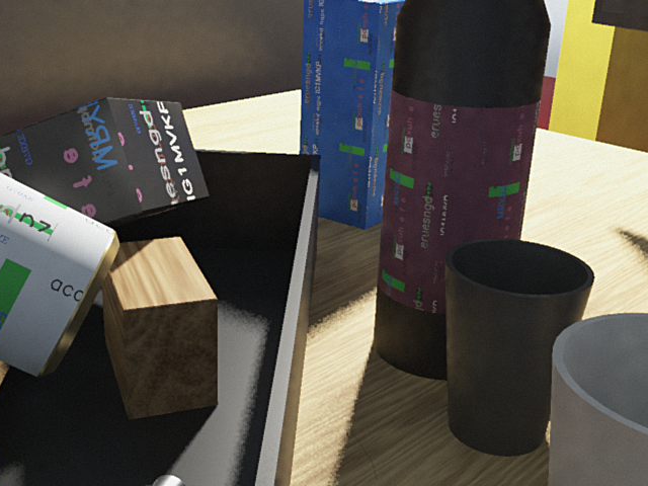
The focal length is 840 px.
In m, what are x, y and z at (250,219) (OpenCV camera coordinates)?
(-0.052, -0.017, 0.592)

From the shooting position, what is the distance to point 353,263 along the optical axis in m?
0.596

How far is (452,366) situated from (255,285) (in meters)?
0.188

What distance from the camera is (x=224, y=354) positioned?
0.461m

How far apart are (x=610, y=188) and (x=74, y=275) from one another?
0.600 metres

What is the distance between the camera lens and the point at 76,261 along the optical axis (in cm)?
31.1

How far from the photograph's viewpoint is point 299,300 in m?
0.366

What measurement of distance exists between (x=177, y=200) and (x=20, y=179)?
3.37 inches

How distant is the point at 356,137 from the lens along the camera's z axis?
25.09 inches

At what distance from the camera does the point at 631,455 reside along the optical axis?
0.231m

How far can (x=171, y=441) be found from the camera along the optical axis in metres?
0.385

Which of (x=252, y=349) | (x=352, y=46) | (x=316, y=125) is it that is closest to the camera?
(x=252, y=349)

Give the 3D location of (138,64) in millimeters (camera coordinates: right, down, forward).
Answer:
(-229, -221, 1027)

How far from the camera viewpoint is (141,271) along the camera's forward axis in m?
0.416

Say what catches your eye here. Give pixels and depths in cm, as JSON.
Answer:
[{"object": "block", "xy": [161, 328], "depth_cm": 38.7}, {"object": "cup", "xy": [507, 338], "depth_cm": 36.3}]

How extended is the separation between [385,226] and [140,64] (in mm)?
669

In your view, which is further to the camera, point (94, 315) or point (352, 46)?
point (352, 46)

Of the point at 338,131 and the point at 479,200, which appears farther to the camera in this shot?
the point at 338,131
